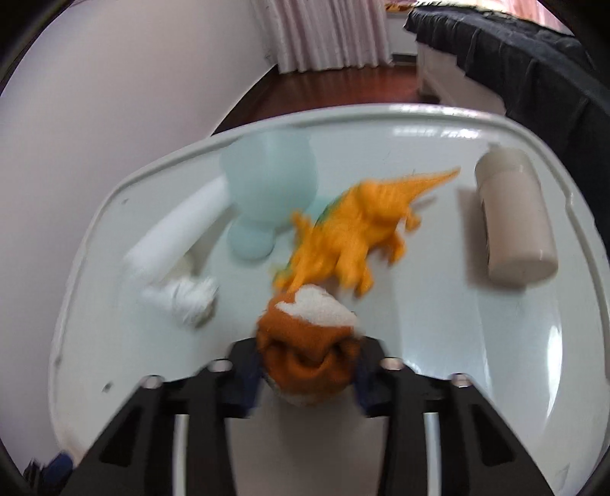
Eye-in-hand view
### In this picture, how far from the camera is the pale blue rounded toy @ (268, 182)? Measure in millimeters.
~134 millimeters.

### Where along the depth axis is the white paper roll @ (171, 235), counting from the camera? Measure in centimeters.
~12.2 centimeters.

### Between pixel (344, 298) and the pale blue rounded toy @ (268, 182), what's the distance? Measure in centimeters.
~8.1 centimeters.

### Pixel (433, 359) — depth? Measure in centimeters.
~10.3 centimeters.

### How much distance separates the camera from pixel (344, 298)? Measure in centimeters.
~13.1 centimeters.

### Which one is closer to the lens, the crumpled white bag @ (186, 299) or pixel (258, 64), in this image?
The crumpled white bag @ (186, 299).

